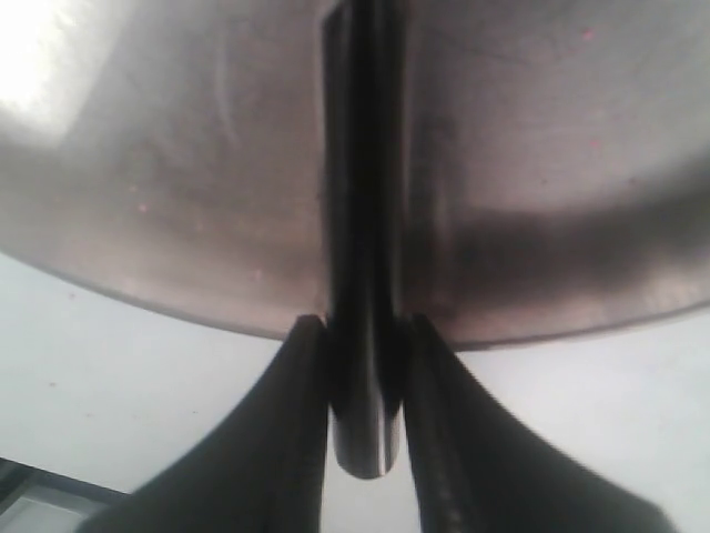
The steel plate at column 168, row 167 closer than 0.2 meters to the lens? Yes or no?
yes
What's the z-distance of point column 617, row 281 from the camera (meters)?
0.130 meters
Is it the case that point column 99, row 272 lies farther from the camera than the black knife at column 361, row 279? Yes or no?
yes
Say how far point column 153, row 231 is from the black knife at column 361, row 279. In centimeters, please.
5.9 centimeters
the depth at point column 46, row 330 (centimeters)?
17.8 centimeters
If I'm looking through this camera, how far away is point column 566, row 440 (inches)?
7.0 inches
